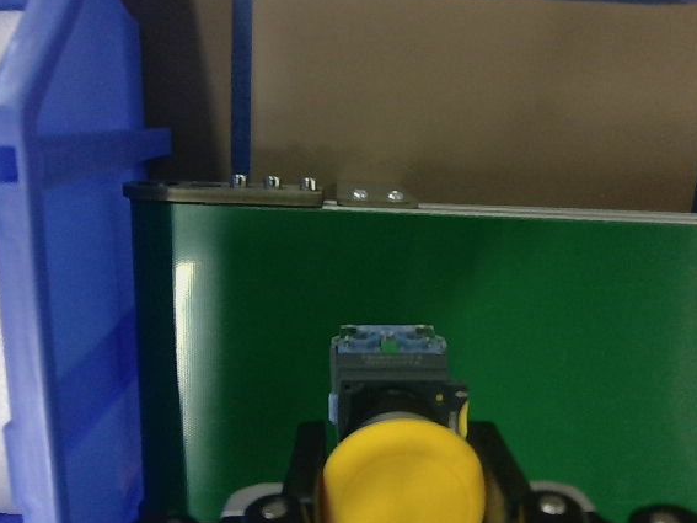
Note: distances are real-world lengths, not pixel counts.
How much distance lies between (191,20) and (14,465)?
20.8 cm

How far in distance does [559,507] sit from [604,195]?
222 millimetres

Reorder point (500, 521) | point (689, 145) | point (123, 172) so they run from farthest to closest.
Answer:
point (689, 145) → point (123, 172) → point (500, 521)

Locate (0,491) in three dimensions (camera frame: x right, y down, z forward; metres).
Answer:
(-0.184, 0.122, 0.302)

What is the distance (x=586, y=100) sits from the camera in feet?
0.942

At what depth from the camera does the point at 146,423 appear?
0.820ft

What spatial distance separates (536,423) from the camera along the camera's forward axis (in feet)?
0.833

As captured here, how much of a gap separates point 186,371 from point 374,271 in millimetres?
91

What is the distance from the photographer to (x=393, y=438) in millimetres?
132

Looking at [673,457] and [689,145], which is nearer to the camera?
[673,457]

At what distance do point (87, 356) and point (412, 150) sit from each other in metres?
0.179

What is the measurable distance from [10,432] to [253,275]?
0.326 ft

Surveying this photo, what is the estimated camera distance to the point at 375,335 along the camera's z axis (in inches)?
7.64

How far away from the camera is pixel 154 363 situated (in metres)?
0.243

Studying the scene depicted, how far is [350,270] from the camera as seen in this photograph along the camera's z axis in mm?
235

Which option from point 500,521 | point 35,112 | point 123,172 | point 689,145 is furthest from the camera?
point 689,145

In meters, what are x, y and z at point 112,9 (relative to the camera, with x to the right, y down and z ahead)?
(-0.098, -0.104, 0.234)

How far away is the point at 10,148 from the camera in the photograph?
0.511 feet

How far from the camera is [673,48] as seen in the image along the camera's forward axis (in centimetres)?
28.1

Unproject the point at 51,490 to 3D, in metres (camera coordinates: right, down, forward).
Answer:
(-0.094, 0.072, 0.181)

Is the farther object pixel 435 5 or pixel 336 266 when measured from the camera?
pixel 435 5
